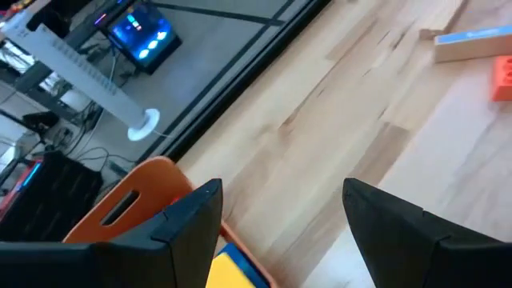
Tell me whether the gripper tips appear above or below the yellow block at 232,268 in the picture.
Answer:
Above.
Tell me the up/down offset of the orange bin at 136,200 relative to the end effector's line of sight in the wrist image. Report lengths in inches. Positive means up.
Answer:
-3.5
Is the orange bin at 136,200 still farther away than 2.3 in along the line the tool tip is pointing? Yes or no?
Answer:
Yes.
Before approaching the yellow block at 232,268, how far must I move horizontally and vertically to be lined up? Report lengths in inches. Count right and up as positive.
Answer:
[-1.1, -3.2]
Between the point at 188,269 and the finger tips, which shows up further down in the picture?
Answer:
The point at 188,269.
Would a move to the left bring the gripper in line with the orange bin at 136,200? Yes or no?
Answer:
Yes.
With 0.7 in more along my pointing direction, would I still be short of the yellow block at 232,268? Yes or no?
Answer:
Yes.
